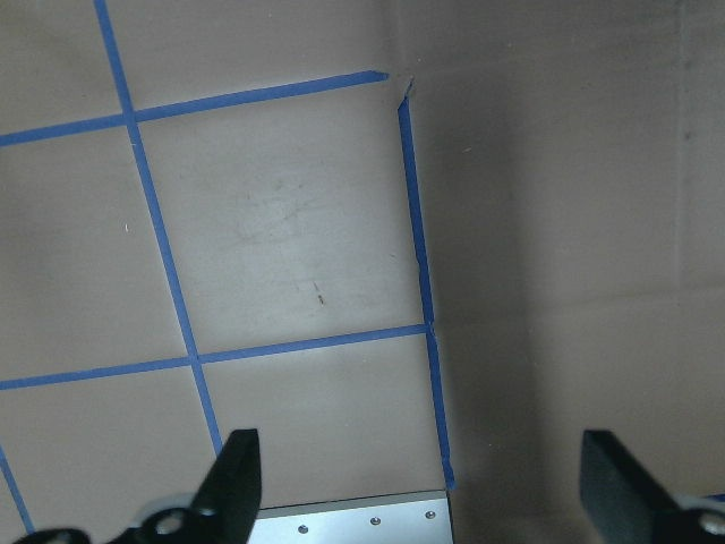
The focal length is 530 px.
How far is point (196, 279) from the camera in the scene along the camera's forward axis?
0.508 m

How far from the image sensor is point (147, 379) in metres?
0.539

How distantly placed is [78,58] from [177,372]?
304mm

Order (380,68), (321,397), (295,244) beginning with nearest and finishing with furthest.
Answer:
(380,68) → (295,244) → (321,397)

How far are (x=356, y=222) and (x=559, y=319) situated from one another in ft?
0.720

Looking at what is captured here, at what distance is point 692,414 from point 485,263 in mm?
275

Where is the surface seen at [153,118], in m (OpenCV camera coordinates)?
(-0.188, -0.138, 0.465)

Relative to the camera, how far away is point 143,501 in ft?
1.907

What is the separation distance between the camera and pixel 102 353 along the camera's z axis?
1.744 feet

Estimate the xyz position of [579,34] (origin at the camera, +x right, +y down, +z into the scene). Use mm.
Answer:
(179, -201, 440)

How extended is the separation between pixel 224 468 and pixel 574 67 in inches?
17.52

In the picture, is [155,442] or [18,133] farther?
[155,442]

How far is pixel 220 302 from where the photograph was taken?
1.688 feet

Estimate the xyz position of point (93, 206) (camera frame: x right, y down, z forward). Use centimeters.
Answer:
(-25.3, -6.3, 48.9)

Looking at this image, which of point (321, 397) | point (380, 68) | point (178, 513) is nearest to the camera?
point (178, 513)

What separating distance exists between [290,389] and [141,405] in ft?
0.519

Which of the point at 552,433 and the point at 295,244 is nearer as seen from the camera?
the point at 295,244

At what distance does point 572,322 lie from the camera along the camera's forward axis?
1.687 feet

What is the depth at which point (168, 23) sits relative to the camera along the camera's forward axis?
44.3 centimetres

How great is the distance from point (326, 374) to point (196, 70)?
0.308m

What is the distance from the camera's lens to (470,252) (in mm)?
496

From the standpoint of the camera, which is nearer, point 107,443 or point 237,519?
point 237,519

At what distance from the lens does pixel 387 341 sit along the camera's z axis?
524 mm
